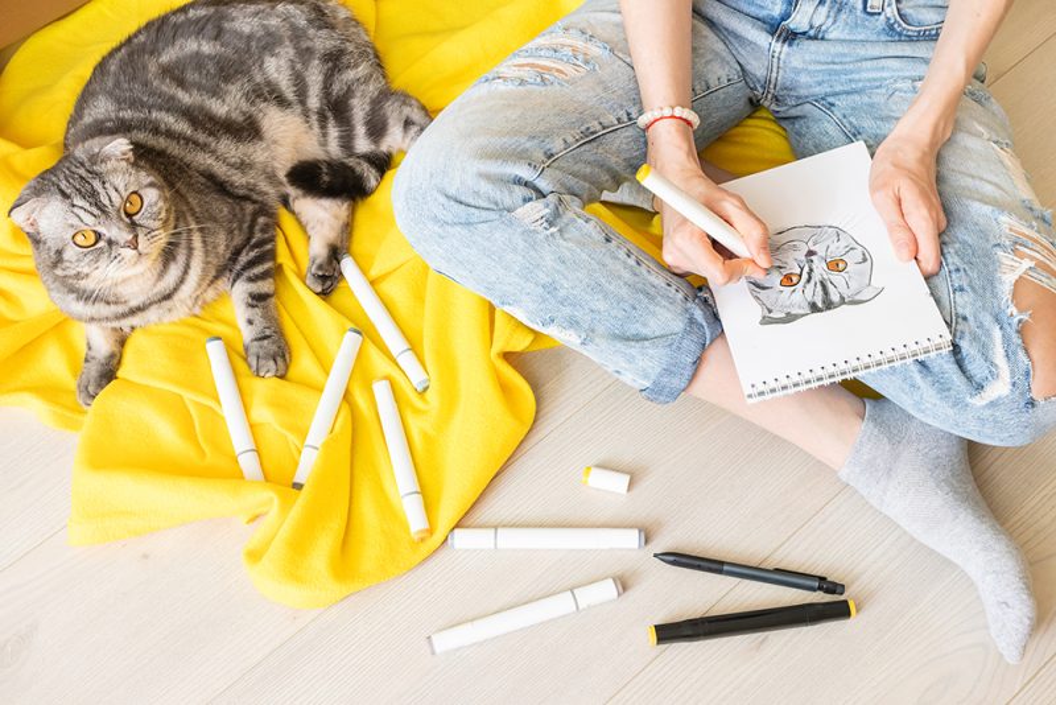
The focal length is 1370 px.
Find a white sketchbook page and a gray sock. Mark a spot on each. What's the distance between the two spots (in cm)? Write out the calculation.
White sketchbook page: pixel (846, 322), depth: about 96.8 cm
Gray sock: pixel (943, 511), depth: about 100.0 cm
Difference in the image plane: about 15.8 cm
Depth difference = 100.0 - 96.8 = 3.2 cm
Straight-line distance = sqrt(difference in the image plane^2 + depth difference^2) = sqrt(15.8^2 + 3.2^2) = 16.1 cm
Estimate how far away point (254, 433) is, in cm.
113.9
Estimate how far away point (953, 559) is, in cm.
100.9
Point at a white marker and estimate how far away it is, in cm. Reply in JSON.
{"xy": [545, 537], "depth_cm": 106.9}
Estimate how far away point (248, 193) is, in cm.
122.8
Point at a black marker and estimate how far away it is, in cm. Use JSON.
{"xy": [753, 621], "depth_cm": 102.1}
